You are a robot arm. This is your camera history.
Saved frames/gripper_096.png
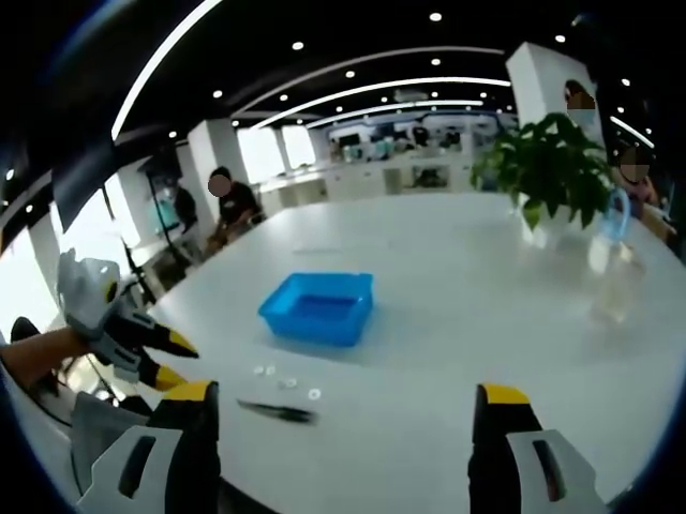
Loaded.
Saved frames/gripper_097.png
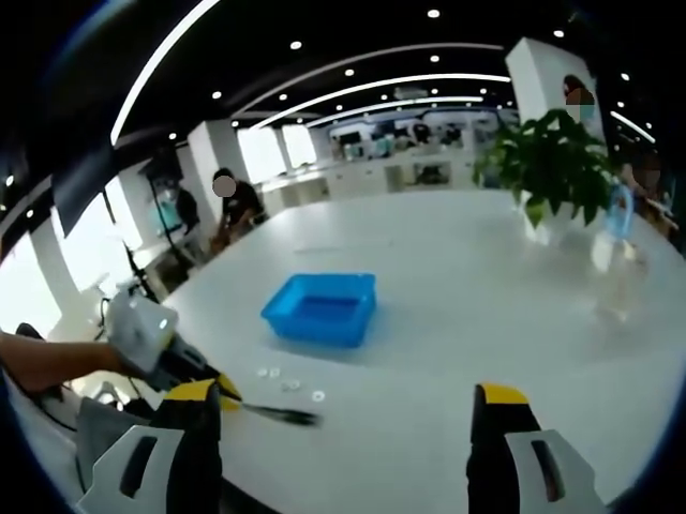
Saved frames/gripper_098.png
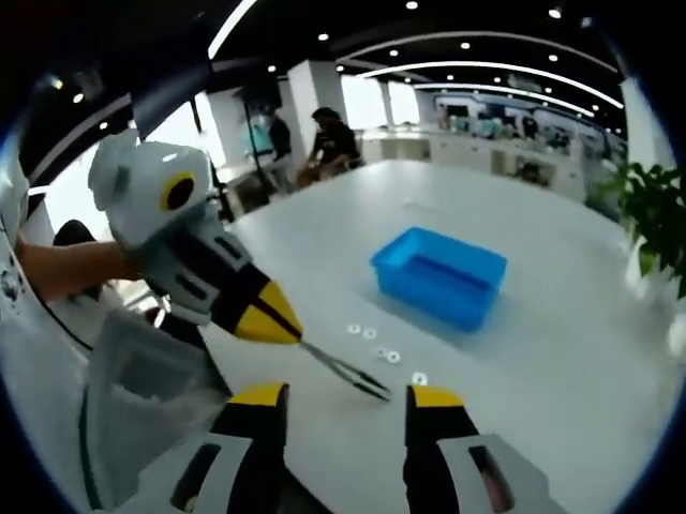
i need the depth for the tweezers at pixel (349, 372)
23.3 cm
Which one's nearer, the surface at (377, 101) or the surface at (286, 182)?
The surface at (286, 182)
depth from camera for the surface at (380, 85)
392.4 cm
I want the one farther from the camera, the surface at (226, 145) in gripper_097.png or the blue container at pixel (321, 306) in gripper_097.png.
The surface at (226, 145) in gripper_097.png
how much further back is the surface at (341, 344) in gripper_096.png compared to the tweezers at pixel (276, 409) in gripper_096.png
8.2 cm
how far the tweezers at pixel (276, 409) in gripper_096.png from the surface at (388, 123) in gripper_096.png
562.9 cm
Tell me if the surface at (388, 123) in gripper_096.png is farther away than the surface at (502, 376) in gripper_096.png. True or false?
True
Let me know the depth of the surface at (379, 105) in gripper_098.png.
419.8 cm
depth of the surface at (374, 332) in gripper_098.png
27.3 cm
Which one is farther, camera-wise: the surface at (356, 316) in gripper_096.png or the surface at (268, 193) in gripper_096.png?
The surface at (268, 193) in gripper_096.png
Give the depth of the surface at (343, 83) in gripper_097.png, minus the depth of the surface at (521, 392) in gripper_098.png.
306.7 cm
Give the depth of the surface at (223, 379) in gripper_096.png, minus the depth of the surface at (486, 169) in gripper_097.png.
-16.5 cm
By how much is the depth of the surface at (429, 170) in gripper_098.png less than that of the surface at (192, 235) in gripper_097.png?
101.4 cm
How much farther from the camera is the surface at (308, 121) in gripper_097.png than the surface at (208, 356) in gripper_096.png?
424.4 cm
